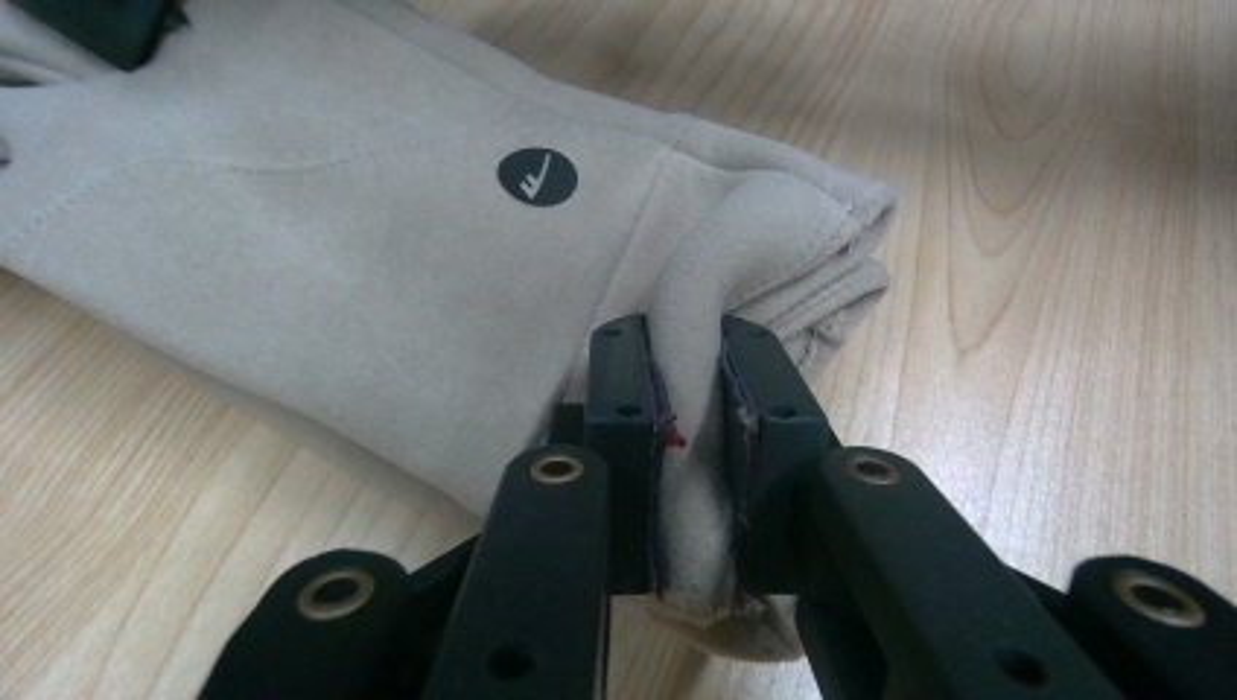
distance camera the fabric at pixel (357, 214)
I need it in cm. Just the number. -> 13
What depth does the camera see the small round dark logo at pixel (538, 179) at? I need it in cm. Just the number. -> 14
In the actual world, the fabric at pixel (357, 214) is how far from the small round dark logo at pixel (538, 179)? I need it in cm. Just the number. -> 4
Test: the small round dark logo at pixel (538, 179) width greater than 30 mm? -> no
